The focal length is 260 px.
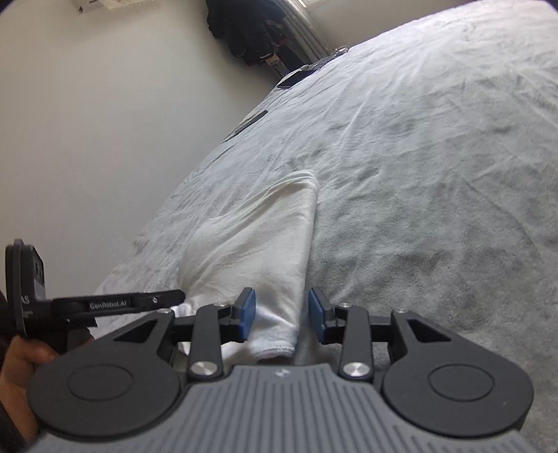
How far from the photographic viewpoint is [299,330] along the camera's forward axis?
0.134 m

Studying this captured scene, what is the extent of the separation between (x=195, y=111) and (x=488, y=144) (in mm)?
1863

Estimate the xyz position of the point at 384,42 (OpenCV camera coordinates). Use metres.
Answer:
(0.375, -0.684, 0.699)

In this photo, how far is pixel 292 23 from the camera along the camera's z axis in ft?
5.679

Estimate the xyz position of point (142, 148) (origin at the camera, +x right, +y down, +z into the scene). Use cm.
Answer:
(-84.7, -51.1, 137.9)

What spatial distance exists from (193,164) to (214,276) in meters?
1.588

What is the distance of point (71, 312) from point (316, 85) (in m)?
0.836

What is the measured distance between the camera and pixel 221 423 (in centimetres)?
3.9

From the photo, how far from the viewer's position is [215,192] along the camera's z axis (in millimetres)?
504

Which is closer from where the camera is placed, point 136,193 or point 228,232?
point 228,232

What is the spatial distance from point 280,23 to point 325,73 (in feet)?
5.141

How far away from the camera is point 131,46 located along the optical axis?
1.268 meters

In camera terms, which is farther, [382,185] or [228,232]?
[228,232]

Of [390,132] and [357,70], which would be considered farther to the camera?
[357,70]

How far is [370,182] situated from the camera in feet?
0.679

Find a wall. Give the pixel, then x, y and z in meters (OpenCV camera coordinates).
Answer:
(104, 139), at (-1.035, -0.545, 1.202)

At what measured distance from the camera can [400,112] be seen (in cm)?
25.8

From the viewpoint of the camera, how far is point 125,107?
4.218 ft
